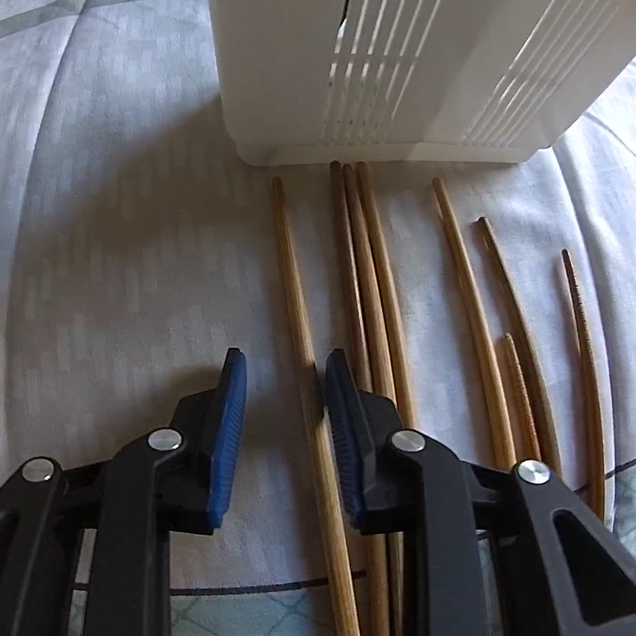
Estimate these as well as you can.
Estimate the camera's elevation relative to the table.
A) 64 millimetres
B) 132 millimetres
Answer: B
